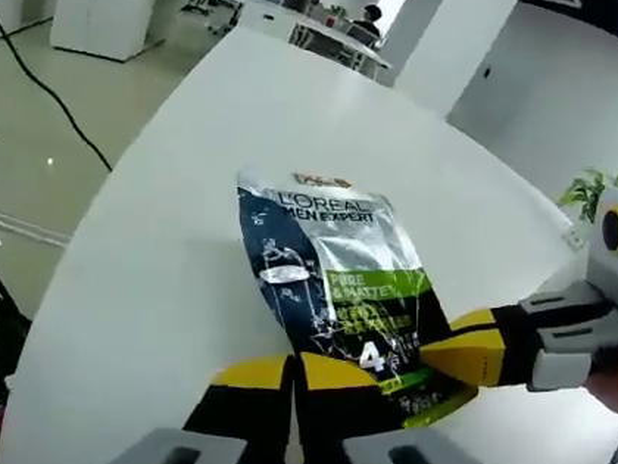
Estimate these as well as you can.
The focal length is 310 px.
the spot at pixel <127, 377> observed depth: 10.8 centimetres
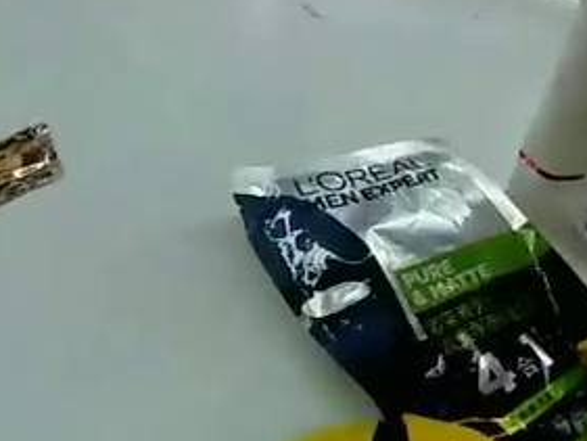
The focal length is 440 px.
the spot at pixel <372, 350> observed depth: 12.9 centimetres
